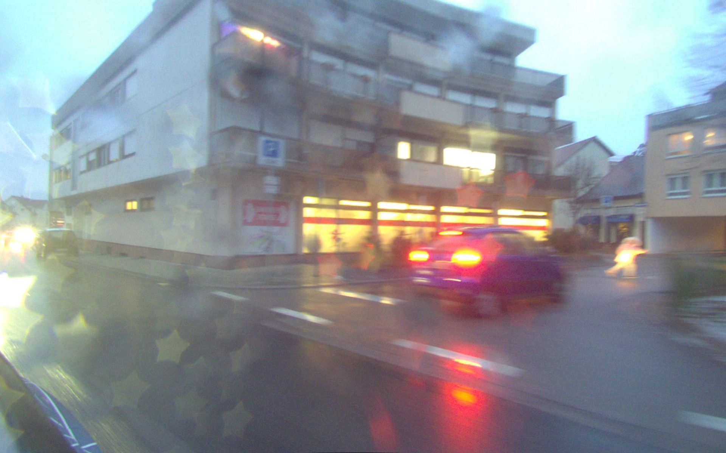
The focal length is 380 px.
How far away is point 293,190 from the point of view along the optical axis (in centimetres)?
1499

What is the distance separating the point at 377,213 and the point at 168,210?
979 centimetres

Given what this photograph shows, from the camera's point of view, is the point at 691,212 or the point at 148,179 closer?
the point at 148,179

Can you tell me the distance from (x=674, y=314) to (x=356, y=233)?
12563mm

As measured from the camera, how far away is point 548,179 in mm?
20532

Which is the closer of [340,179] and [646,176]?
[340,179]

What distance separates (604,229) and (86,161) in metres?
37.4

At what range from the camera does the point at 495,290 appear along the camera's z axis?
6195 millimetres

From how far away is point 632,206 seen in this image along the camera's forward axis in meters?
27.9

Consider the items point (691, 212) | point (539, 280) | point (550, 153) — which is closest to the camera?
point (539, 280)

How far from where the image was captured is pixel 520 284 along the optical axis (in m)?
6.51

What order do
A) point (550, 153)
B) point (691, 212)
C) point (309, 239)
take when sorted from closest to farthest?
point (309, 239) → point (550, 153) → point (691, 212)

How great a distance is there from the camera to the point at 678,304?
6890 millimetres

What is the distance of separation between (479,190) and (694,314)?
1347 cm

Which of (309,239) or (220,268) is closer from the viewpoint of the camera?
(220,268)

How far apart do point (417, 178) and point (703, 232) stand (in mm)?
24981

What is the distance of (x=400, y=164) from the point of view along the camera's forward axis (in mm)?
16714

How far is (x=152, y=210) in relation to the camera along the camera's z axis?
19045 millimetres

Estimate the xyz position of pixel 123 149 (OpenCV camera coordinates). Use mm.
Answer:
(-12342, -3885, 19874)

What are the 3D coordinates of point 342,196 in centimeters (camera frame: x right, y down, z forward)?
(-69, -127, 1719)

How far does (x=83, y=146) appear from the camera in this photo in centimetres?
2591

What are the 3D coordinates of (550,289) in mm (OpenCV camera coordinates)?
(3559, 1149, 6957)

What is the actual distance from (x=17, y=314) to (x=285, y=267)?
895 centimetres
